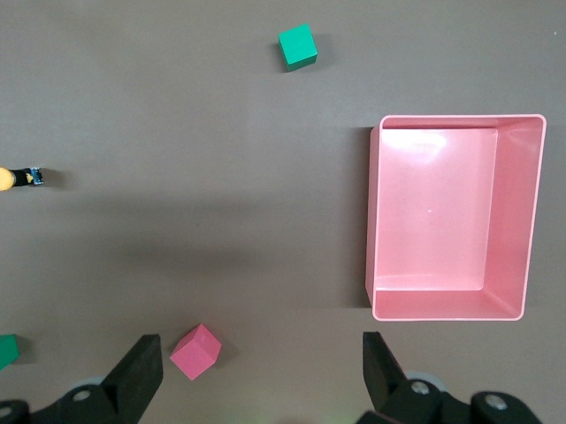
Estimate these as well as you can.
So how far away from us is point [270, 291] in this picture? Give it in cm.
Approximately 65.5 centimetres.
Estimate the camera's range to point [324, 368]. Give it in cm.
The depth is 67.9 centimetres.
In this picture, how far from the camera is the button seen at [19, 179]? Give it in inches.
Its depth is about 22.5 inches.
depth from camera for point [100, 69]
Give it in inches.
About 23.2 inches from the camera.
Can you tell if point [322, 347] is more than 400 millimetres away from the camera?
yes
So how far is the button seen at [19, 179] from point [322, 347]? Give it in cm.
Straight line: 62.0 centimetres.
